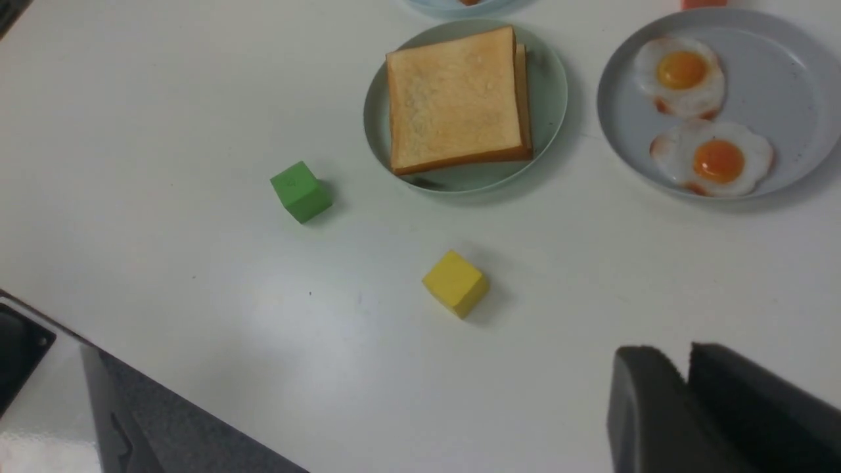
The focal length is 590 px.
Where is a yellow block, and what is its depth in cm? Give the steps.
Pixel: (456, 284)
Edge pixels: (435, 265), (477, 302)
Apparent span = sqrt((477 - 435)^2 + (302 - 265)^2) = 56 px
Real span: about 4.5 cm
Distance = focal length * real span / apparent span = 590 * 4.5 / 56 = 47.4 cm
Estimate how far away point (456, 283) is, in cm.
45.8
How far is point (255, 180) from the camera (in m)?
0.579
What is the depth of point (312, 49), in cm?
62.9
